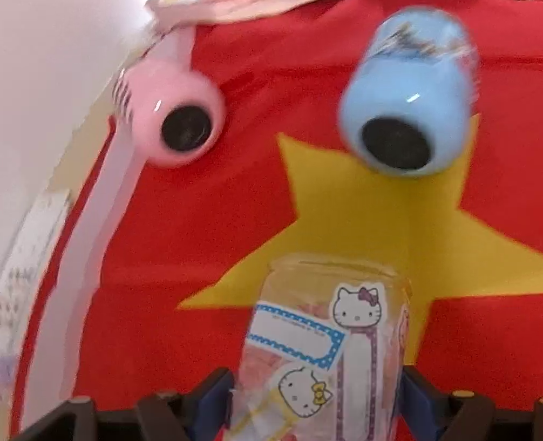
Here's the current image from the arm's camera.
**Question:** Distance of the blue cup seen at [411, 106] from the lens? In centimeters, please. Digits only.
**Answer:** 21.0

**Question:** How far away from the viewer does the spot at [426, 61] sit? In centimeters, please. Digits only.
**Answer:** 21.4

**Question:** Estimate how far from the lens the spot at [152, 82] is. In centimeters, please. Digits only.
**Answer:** 31.5

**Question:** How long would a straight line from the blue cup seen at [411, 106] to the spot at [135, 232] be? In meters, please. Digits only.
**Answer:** 0.240

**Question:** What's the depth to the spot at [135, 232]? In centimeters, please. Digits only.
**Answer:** 33.1

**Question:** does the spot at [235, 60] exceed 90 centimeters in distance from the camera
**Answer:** nope

